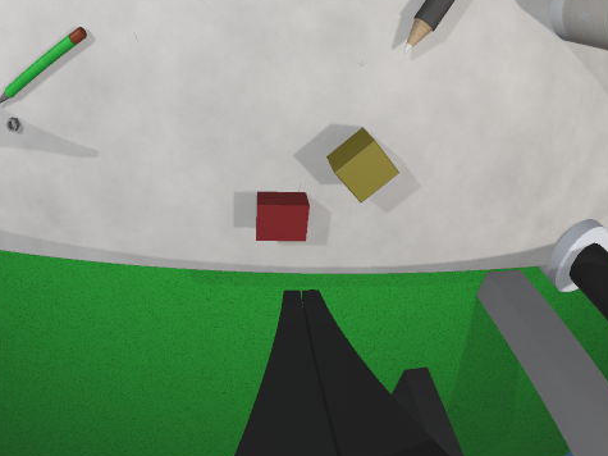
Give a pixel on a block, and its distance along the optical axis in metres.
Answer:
[282, 215], 0.253 metres

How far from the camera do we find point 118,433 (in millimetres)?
1616

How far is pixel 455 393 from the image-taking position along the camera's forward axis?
5.589ft

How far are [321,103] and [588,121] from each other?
0.849ft

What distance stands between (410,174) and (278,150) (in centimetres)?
10.2

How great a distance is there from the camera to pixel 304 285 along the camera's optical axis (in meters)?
1.15

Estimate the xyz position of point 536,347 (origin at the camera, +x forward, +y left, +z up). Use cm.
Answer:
(93.8, -70.9, -37.8)

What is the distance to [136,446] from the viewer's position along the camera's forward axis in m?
1.70

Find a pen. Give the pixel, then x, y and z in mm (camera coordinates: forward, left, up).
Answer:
(44, 63), at (184, 172, 105)

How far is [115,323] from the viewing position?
3.819ft

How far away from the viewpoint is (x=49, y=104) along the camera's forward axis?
0.21 m

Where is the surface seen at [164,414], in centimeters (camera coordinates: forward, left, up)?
(150.8, 63.9, -89.2)

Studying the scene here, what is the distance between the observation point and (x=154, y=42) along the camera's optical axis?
0.652 feet

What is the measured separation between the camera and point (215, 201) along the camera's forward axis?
0.26m

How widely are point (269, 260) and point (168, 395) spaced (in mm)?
1434
